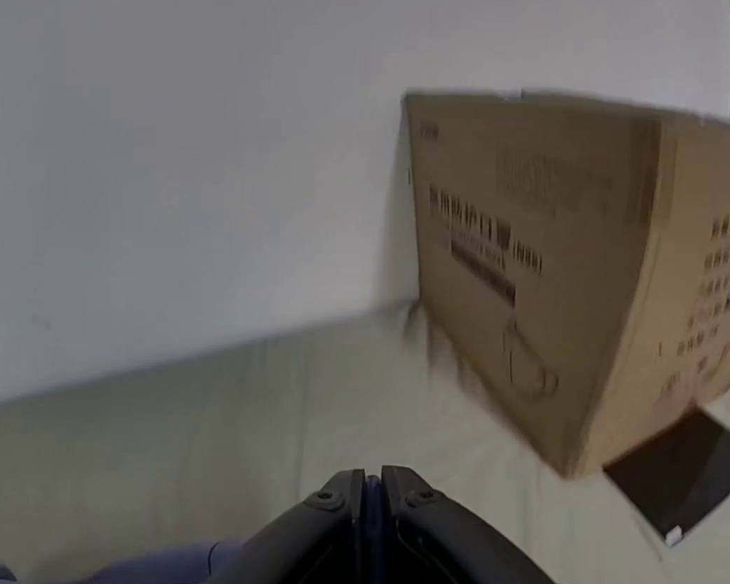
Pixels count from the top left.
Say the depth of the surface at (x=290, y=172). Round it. 78 cm
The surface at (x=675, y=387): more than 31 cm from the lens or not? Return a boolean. true
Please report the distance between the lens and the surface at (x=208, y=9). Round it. 59 cm
